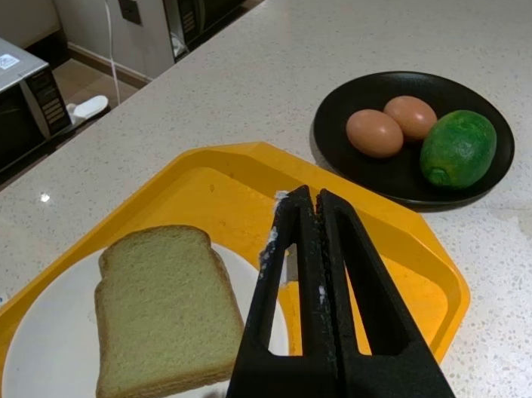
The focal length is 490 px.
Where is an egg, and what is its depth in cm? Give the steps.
Pixel: (373, 130)
Edge pixels: (348, 120), (401, 147)
Apparent span = sqrt((401 - 348)^2 + (147 - 120)^2) = 59 px
Real span ≈ 5.9 cm
Distance from the camera = focal length * real span / apparent span = 490 * 5.9 / 59 = 49.0 cm
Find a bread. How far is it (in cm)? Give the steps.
Pixel: (168, 319)
Edge pixels: (97, 327), (233, 293)
Apparent span = sqrt((233 - 97)^2 + (327 - 293)^2) = 140 px
Real span ≈ 10.4 cm
Distance from the camera = focal length * real span / apparent span = 490 * 10.4 / 140 = 36.4 cm
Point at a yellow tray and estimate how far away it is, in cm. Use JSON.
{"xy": [209, 192], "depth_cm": 48.4}
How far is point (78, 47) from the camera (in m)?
2.147
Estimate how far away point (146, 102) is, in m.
0.581
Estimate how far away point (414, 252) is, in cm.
41.8
